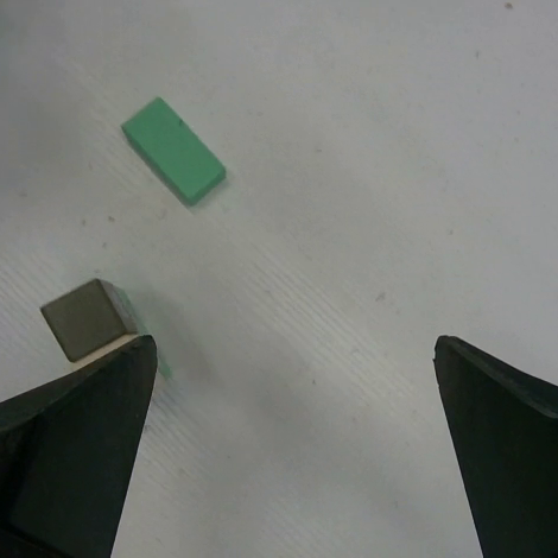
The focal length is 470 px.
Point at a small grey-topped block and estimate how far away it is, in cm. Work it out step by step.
Location: (88, 317)
Edge pixels: (74, 290), (102, 346)
Size in the image = √((102 − 74)² + (346 − 290)²) = 63 px
Actual size ≈ 2.9 cm
Depth = focal length × actual size / size in the image = 470 × 2.9 / 63 = 21.6 cm
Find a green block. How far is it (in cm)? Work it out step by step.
Location: (157, 133)
Edge pixels: (138, 112), (209, 190)
Size in the image = √((209 − 138)² + (190 − 112)²) = 105 px
Actual size ≈ 6.1 cm
Depth = focal length × actual size / size in the image = 470 × 6.1 / 105 = 27.3 cm
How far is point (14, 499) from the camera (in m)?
0.074
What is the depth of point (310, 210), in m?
0.293
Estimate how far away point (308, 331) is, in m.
0.285
